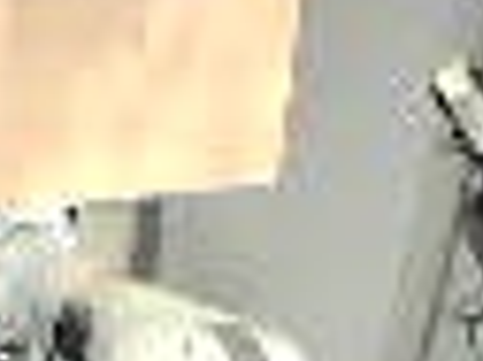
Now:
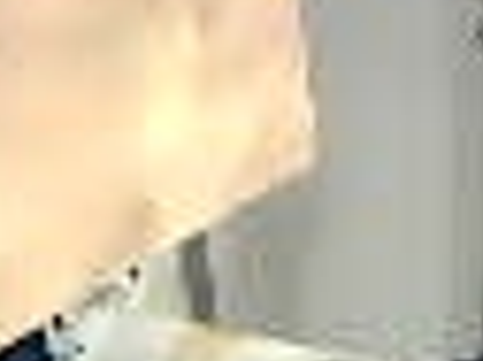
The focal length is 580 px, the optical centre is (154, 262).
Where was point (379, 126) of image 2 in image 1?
[349, 193]
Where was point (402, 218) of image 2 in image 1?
[349, 287]
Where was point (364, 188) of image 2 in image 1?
[320, 249]
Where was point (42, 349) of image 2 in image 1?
out of view
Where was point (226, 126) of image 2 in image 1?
[194, 114]
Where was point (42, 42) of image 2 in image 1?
out of view
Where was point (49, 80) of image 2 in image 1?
out of view
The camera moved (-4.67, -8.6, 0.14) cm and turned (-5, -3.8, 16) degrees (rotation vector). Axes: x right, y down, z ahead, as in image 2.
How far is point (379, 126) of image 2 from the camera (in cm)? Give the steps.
In image 1: (349, 193)
Lens distortion: too large to triangulate
Depth ≈ 114.0 cm
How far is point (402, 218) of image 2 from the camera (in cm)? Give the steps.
In image 1: (349, 287)
Lens distortion: too large to triangulate
Depth ≈ 118.7 cm
